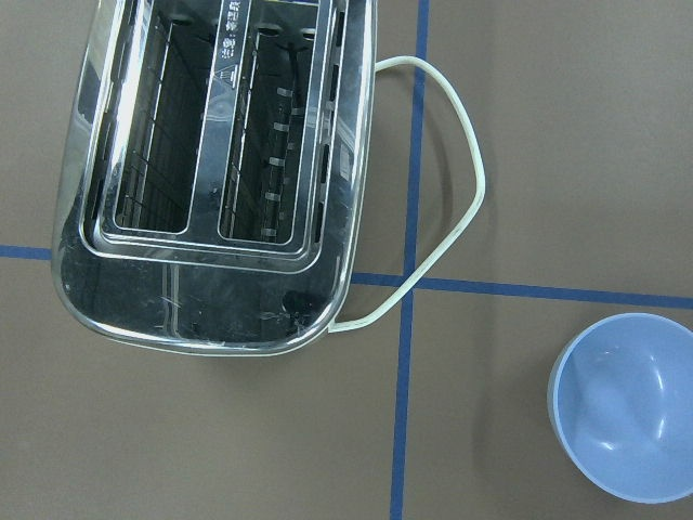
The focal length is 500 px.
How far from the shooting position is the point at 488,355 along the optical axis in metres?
0.426

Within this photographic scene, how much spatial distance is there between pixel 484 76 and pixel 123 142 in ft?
1.097

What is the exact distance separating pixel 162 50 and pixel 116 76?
0.041 m

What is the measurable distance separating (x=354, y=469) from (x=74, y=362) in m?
0.244

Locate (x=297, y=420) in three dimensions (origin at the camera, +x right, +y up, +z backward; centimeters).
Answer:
(-4.0, -13.0, -41.0)

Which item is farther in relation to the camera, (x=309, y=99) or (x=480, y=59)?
(x=480, y=59)

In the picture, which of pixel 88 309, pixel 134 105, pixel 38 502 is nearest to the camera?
pixel 88 309

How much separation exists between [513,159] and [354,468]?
299 millimetres

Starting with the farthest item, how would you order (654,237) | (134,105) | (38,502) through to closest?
(654,237) → (38,502) → (134,105)

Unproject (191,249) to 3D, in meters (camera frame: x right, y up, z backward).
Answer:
(-0.076, 0.006, -0.246)

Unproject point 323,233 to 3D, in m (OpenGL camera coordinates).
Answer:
(-0.012, 0.014, -0.251)

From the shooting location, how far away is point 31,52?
1.460 feet

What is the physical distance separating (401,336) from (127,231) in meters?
0.247

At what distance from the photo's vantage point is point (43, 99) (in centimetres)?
43.7

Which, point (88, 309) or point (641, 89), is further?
point (641, 89)

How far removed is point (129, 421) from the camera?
403 mm

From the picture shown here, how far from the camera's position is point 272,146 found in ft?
1.188

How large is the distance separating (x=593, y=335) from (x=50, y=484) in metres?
0.446

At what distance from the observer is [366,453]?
40.8 cm

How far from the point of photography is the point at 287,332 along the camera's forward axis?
243 mm

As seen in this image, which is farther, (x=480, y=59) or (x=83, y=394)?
(x=480, y=59)

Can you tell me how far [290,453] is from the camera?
40.6 centimetres

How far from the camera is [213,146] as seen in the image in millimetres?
255
